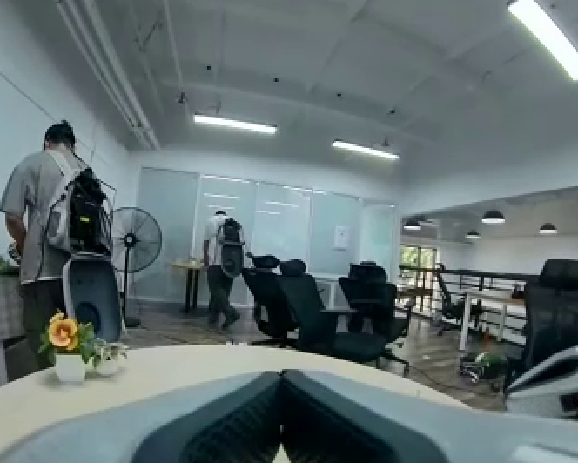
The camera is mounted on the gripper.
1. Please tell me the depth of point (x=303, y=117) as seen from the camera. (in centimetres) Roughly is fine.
465 centimetres
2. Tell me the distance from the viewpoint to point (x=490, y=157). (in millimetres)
3762 millimetres
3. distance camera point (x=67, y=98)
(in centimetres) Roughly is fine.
211 centimetres
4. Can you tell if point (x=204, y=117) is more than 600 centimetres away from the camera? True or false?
false
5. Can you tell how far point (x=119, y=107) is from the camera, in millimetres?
2784 millimetres
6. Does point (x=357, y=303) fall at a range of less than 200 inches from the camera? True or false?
true
